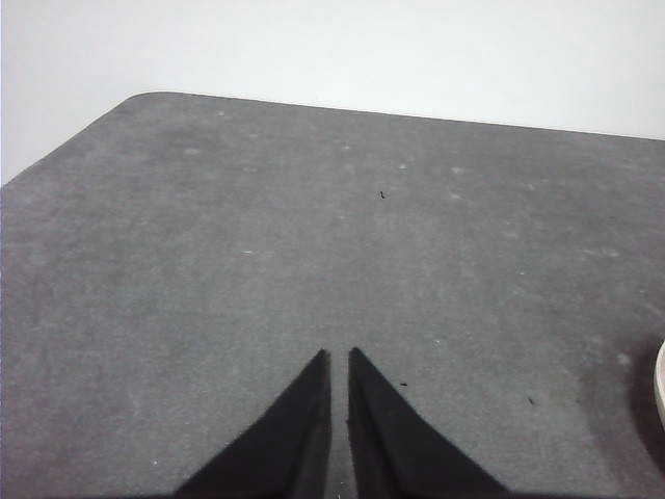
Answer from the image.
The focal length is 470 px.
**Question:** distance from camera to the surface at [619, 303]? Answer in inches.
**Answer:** 14.4 in

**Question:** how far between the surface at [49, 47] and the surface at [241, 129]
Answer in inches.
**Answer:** 12.3 in

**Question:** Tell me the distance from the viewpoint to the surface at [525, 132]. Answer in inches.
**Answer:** 27.8 in

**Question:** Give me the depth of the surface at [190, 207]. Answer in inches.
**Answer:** 17.1 in

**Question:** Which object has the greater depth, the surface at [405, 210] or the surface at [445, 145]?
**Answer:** the surface at [445, 145]

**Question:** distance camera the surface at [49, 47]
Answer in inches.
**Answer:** 26.2 in

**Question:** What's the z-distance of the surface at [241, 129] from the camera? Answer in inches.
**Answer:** 24.2 in

